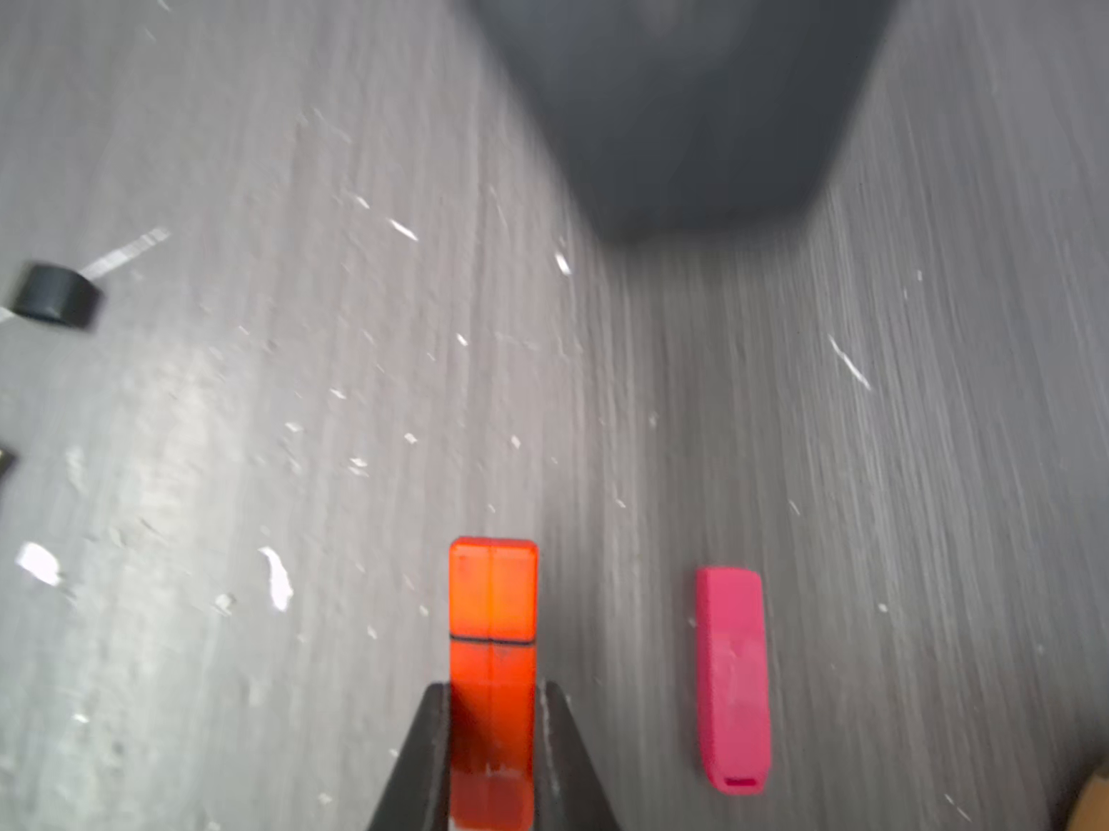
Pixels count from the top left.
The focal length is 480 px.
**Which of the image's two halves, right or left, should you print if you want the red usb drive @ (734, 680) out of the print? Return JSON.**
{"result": "left"}

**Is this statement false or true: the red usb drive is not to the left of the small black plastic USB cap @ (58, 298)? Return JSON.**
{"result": "true"}

